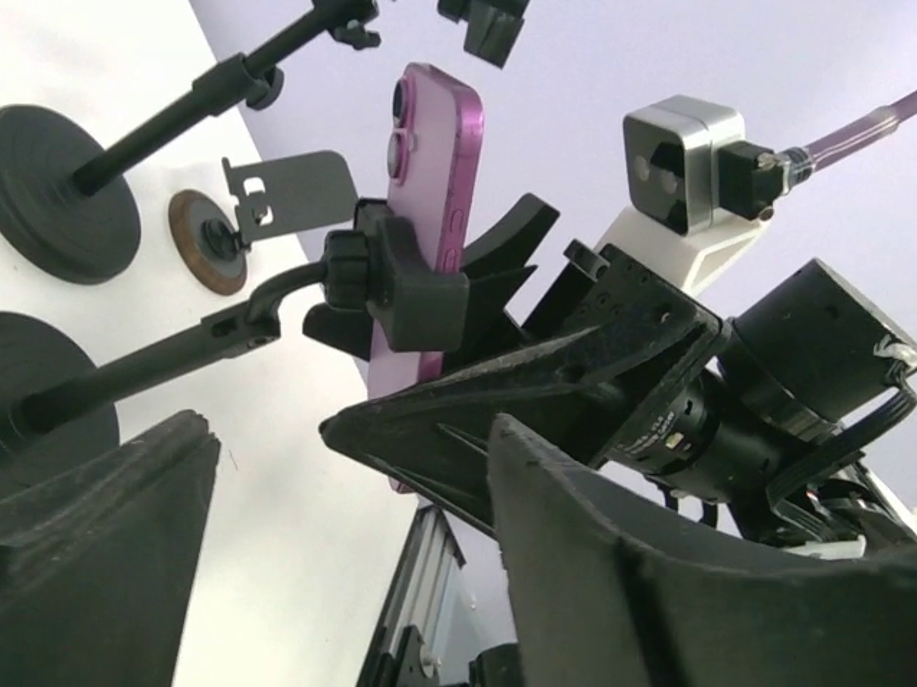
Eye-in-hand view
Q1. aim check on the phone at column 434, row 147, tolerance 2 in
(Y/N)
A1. Y

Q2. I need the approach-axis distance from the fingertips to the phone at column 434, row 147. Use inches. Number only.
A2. 3.1

